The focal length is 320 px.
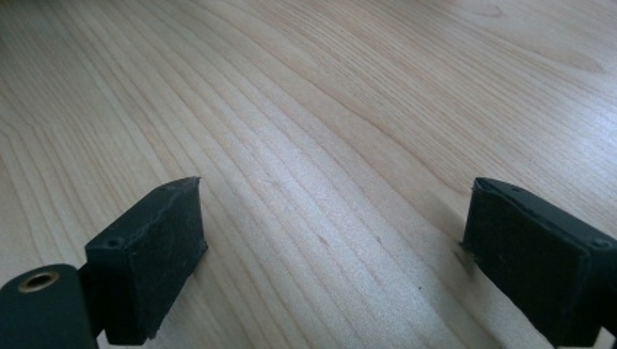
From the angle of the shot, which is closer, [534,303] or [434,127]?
[534,303]

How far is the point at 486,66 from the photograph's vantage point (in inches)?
5.39

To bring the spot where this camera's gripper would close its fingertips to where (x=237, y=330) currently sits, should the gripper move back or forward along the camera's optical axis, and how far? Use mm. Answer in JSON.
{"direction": "back", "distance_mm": 24}

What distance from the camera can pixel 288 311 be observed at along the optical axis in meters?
0.090

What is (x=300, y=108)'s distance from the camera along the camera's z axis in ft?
0.412

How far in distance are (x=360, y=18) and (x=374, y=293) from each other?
12.6cm

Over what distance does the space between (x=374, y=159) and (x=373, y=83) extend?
0.121 ft

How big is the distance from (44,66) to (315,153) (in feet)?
0.416

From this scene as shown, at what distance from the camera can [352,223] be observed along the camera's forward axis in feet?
0.337

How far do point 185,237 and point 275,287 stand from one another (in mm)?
31

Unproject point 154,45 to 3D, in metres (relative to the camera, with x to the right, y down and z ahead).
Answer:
(-0.070, -0.059, 0.143)

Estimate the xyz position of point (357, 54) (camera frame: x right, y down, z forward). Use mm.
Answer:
(22, -53, 140)

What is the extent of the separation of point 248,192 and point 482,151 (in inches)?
3.39

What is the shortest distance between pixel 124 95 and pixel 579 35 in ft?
0.673

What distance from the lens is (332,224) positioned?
0.337 feet

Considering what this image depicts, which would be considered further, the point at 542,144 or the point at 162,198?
the point at 542,144

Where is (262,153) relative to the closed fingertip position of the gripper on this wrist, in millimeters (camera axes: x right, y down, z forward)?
(-25, -14, 3)

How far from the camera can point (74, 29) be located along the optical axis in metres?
0.149

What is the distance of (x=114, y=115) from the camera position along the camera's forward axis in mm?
124

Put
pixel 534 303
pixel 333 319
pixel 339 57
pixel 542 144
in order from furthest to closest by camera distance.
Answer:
pixel 339 57
pixel 542 144
pixel 333 319
pixel 534 303

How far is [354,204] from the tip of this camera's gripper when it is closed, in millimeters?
10

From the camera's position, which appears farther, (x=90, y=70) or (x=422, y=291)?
(x=90, y=70)

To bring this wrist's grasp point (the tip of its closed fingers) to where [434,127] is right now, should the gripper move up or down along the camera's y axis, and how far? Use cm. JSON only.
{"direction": "up", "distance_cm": 2.5}

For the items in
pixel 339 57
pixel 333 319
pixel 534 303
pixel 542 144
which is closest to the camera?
pixel 534 303

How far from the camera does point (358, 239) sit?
100mm

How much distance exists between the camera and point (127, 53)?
0.141m

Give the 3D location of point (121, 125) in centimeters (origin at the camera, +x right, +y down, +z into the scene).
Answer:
(-7.2, -1.9, 12.2)
